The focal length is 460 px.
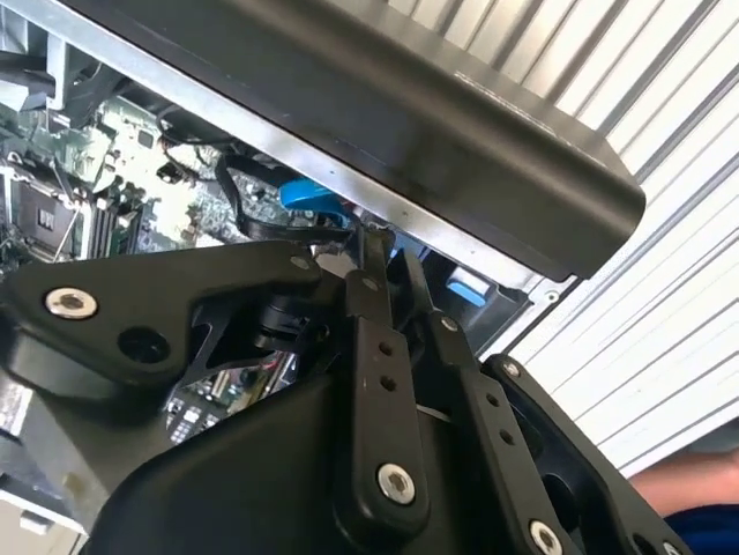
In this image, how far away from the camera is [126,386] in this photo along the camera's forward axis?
6.5cm

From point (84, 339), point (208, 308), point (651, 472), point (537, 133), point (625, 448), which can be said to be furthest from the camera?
point (651, 472)

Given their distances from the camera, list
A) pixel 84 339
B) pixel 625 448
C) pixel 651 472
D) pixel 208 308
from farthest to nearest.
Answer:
1. pixel 651 472
2. pixel 625 448
3. pixel 208 308
4. pixel 84 339

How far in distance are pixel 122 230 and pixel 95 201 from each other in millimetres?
37

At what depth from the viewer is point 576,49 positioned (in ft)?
0.829

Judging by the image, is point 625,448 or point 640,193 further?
point 625,448

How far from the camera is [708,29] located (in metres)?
0.234

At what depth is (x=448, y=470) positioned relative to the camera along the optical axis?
8.1 centimetres

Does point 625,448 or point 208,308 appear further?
point 625,448

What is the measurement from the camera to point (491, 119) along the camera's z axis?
0.143 meters

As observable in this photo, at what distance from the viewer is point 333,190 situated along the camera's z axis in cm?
16.0

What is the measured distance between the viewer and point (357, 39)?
139mm

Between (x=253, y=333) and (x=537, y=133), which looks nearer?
(x=253, y=333)

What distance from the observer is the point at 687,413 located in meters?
0.384

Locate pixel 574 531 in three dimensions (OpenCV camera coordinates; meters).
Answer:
(0.041, 0.051, 0.090)

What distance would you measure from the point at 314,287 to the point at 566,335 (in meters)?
0.315

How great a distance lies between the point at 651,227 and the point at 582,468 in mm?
264

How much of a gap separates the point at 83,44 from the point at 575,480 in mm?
190

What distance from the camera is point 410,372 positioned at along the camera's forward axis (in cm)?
9.0

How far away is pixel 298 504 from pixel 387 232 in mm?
115

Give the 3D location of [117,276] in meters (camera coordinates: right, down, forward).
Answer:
(-0.044, 0.000, 0.079)

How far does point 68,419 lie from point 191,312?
24 millimetres

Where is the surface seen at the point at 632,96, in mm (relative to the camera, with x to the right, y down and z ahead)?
(152, -103, 261)
